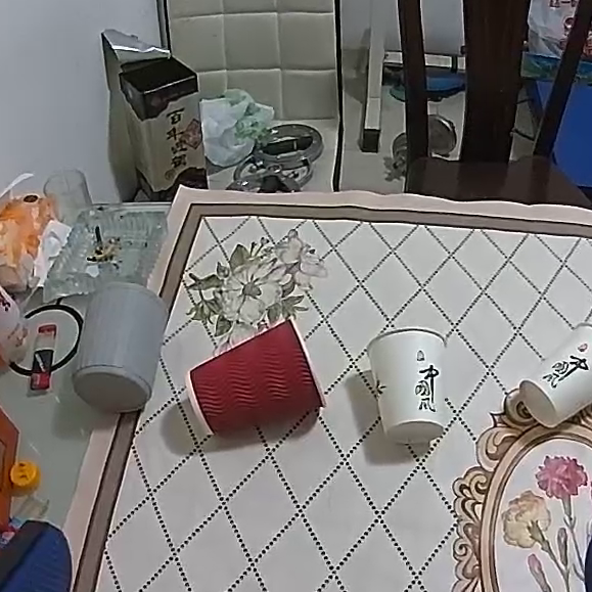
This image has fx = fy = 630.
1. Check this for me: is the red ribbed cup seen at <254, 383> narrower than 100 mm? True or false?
True
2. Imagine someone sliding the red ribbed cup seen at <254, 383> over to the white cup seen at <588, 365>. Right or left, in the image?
right
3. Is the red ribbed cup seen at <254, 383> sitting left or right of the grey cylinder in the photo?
right
